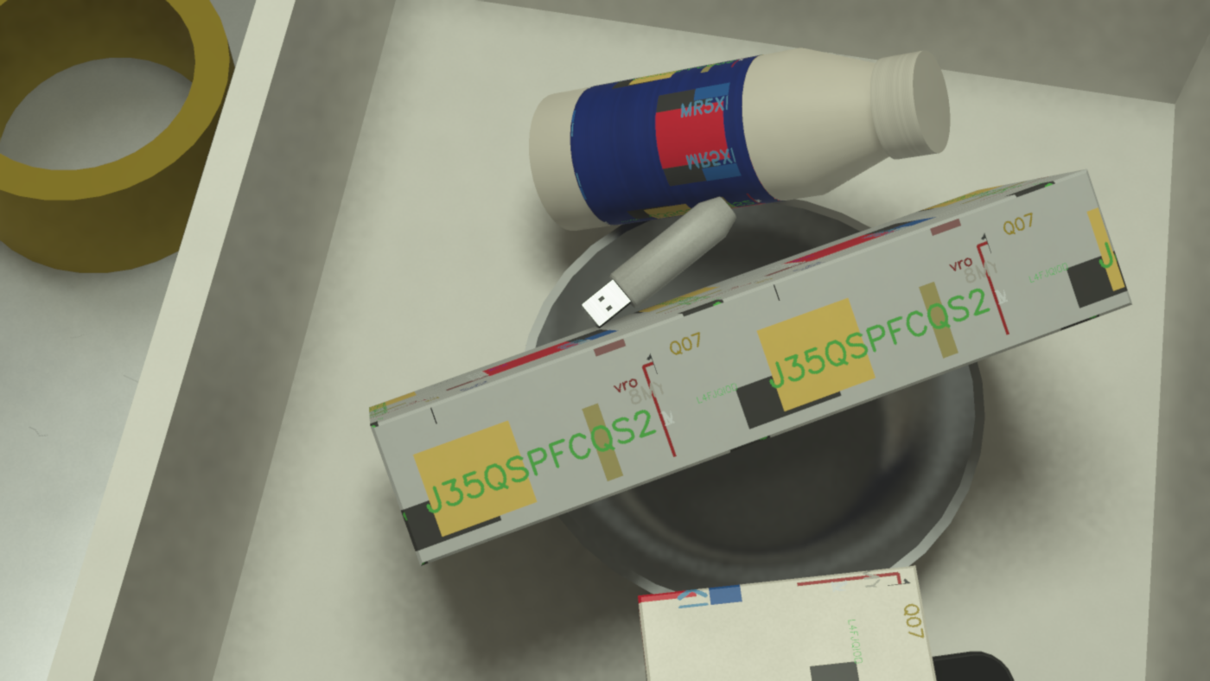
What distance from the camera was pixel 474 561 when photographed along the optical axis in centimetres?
61.4

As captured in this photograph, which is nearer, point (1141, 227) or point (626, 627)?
point (626, 627)

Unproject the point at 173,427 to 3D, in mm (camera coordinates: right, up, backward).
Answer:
(-111, -22, -510)

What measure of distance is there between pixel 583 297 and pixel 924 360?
150mm

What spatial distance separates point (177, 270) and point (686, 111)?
15.9 cm

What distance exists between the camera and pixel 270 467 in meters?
0.627

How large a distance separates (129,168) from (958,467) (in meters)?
0.275

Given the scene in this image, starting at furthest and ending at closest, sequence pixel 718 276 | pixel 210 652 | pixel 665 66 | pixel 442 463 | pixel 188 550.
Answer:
1. pixel 665 66
2. pixel 718 276
3. pixel 210 652
4. pixel 188 550
5. pixel 442 463

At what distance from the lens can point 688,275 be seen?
2.111 feet

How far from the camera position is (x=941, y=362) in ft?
1.672

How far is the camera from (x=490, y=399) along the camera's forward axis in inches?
19.51

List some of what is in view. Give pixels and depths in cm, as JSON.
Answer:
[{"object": "box", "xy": [745, 360], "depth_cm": 50.3}]

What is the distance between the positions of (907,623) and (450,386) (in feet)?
0.454

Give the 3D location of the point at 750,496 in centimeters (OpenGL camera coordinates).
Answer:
(4.6, -4.9, -62.0)

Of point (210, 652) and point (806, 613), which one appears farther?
point (210, 652)

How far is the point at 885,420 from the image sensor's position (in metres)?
0.628

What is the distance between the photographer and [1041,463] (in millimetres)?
630

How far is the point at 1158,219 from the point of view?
671 mm
